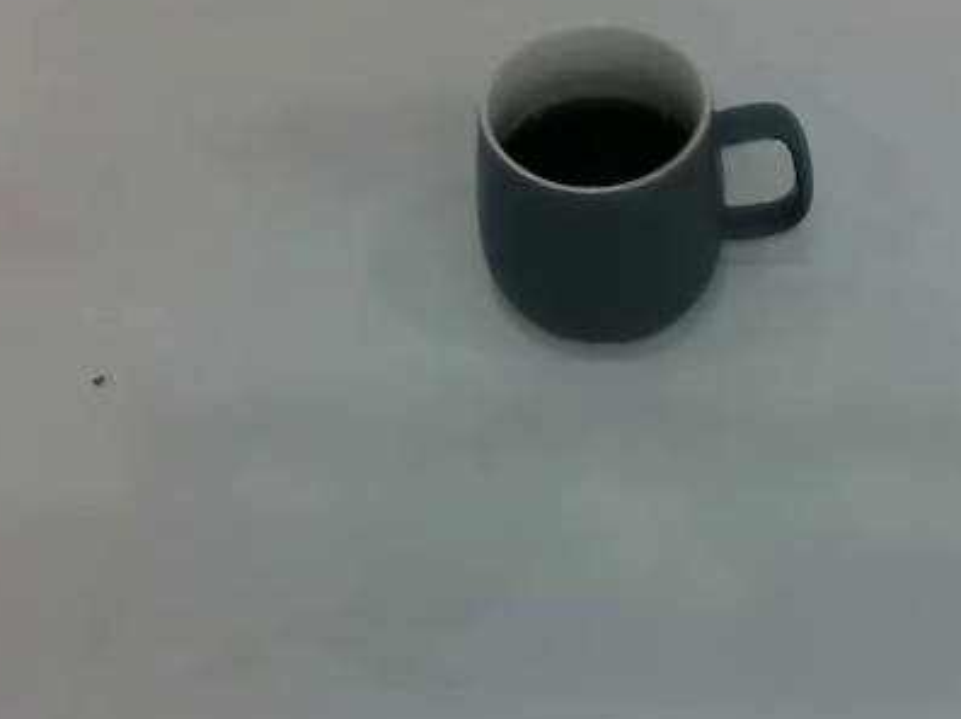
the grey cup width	10.8 cm.
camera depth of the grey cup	54.6 cm.
